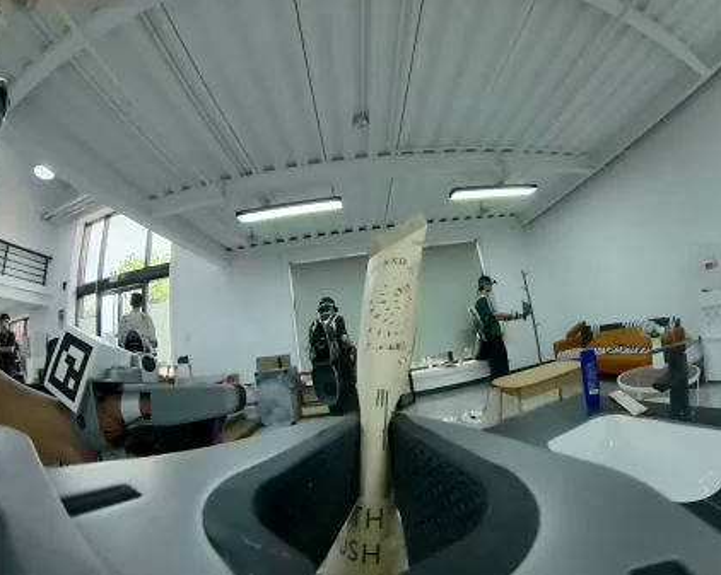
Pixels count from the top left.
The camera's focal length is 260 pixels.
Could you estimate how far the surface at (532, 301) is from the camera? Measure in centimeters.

Depth: 431.3 centimeters.

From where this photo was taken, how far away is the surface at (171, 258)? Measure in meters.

The surface at (171, 258) sits about 4.524 meters away.

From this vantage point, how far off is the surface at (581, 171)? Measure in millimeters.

I'd estimate 2603 millimeters.

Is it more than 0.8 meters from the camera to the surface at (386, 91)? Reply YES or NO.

YES

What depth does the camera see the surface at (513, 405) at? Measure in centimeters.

The depth is 261.4 centimeters.

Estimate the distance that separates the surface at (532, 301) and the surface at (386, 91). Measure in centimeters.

Roughly 438.8 centimeters.

